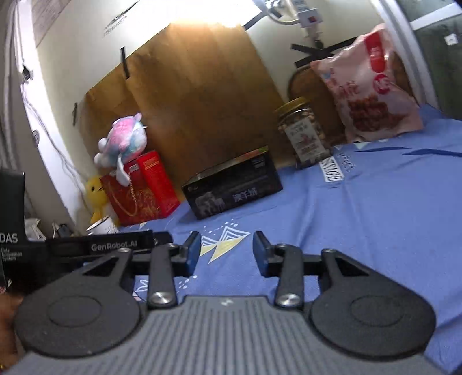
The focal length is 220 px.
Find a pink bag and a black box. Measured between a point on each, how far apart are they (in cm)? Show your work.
Pink bag: pixel (367, 86), depth ≈ 33.1 cm
Black box: pixel (234, 187), depth ≈ 43.1 cm
Gap in the image plane ≈ 33.7 cm
Depth gap = 43.1 - 33.1 = 10.0 cm
Distance = sqrt(gap in the image plane^2 + depth gap^2) = sqrt(33.7^2 + 10.0^2) = 35.2 cm
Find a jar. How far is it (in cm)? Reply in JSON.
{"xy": [303, 133], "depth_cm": 44.4}
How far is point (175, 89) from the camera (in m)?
0.57
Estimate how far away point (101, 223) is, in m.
0.53
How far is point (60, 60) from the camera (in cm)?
62.2
